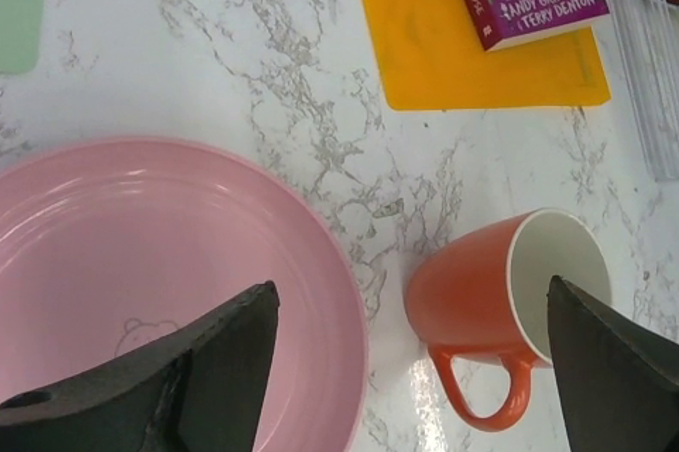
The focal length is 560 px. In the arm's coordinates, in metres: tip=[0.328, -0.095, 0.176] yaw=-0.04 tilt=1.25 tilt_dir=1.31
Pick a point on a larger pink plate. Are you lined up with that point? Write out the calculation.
Larger pink plate: pixel (99, 246)
Spot straight below the gripper: (230, 342)
Offset right in the picture ≈ -0.066 m
Offset up in the picture ≈ 0.038 m
Picture right, in the arm's axes = (cos(yaw), sin(yaw)) = (cos(-0.04), sin(-0.04)) = (0.999, -0.040)
Picture up, in the arm's axes = (-sin(yaw), cos(yaw)) = (0.040, 0.999)
Move = offset right × picture right + offset up × picture up = -0.066 × (0.999, -0.040) + 0.038 × (0.040, 0.999) = (-0.064, 0.041) m
New position = tip + move = (0.328, -0.095) + (-0.064, 0.041) = (0.264, -0.054) m
Length of the move = √((-0.064)² + 0.041²) = 0.076 m
Lined up (within 0.02 m)? 0.076 ≥ 0.02, so no
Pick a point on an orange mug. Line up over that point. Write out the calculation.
Orange mug: pixel (475, 300)
Spot straight below the gripper: (230, 342)
Offset right in the picture ≈ 0.099 m
Offset up in the picture ≈ 0.020 m
Picture right, in the arm's axes = (cos(yaw), sin(yaw)) = (cos(-0.04), sin(-0.04)) = (0.999, -0.040)
Picture up, in the arm's axes = (-sin(yaw), cos(yaw)) = (0.040, 0.999)
Move = offset right × picture right + offset up × picture up = 0.099 × (0.999, -0.040) + 0.020 × (0.040, 0.999) = (0.100, 0.016) m
New position = tip + move = (0.328, -0.095) + (0.100, 0.016) = (0.428, -0.079) m
Length of the move = √(0.100² + 0.016²) = 0.101 m
Lined up before moving (within 0.02 m)? 0.101 ≥ 0.02, so no
